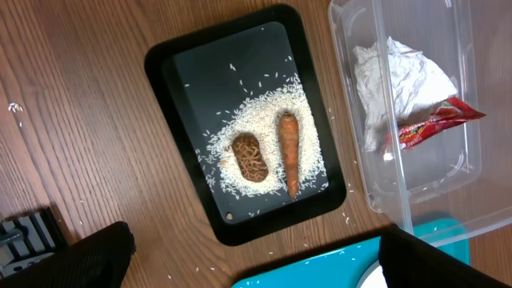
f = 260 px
Current distance from fingertips to the carrot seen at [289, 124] in centimeters? Number only.
24.9
